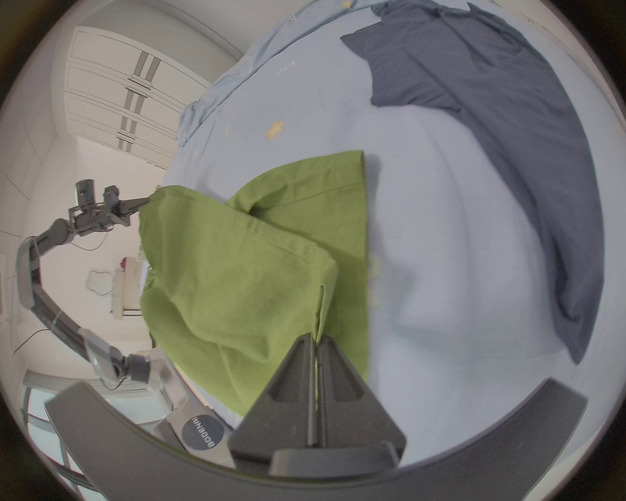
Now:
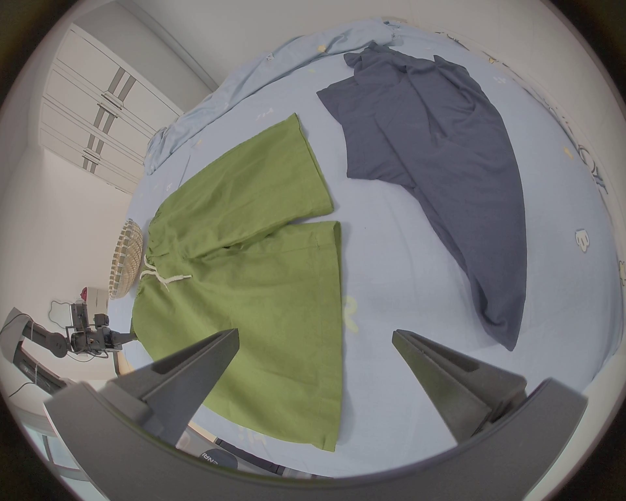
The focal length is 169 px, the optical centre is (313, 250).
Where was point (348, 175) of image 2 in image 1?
[373, 102]
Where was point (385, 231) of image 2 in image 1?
[423, 161]
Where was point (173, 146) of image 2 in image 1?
[202, 116]
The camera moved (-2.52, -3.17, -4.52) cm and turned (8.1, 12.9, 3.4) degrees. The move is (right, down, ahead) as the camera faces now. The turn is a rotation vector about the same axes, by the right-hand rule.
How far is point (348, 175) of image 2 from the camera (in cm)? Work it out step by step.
Match in image 1: (373, 102)
Lens distortion: too large to triangulate
Depth by eye ≈ 20.2 cm
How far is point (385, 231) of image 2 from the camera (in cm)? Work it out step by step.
Match in image 1: (423, 161)
Lens distortion: too large to triangulate
Depth by eye ≈ 16.9 cm
